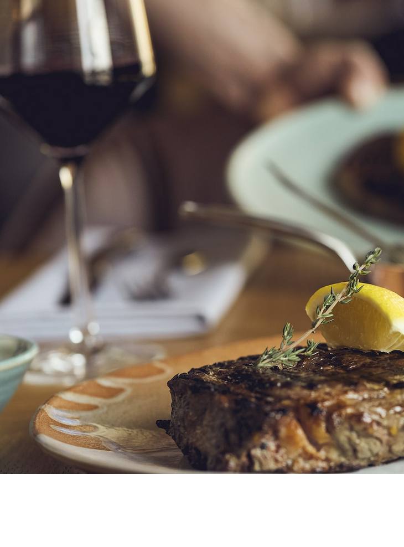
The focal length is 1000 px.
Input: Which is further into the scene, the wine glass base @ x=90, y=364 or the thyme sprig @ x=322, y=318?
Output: The wine glass base.
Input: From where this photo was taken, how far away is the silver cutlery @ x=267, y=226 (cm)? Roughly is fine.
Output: 49 cm.
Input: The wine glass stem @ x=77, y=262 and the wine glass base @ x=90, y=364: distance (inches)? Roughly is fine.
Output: 3 in.
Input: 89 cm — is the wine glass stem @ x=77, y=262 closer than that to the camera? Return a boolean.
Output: True
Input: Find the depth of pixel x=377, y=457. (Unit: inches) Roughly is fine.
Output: 14 in.
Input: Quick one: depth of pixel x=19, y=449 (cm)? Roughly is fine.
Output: 39 cm.
